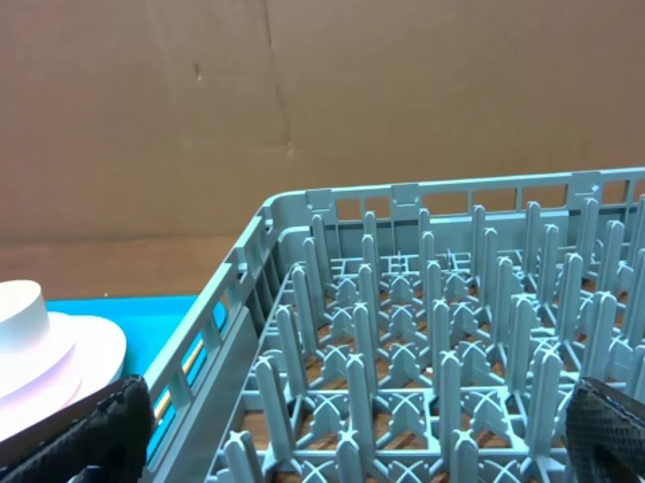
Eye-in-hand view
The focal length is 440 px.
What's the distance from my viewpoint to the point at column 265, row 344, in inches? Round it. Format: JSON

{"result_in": 15}

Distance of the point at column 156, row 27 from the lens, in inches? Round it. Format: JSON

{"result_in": 22}

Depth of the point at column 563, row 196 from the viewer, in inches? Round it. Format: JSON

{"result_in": 17}

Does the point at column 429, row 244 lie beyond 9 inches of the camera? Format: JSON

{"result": true}

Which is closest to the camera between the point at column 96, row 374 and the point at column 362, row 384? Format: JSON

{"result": "point at column 362, row 384"}

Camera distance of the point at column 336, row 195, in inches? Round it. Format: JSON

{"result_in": 19}

